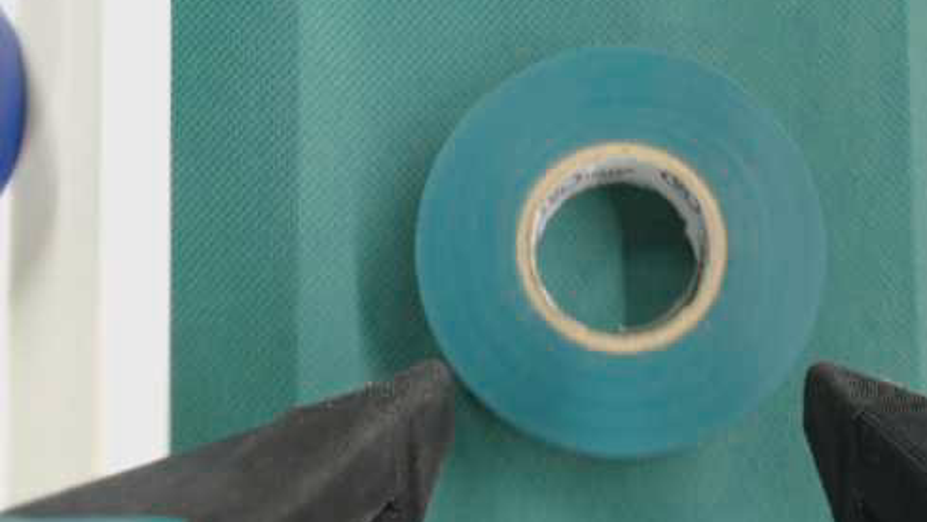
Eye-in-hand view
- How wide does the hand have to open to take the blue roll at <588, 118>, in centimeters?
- Approx. 7.2 centimeters.
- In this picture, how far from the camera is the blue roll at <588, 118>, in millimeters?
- Approx. 214 millimeters.
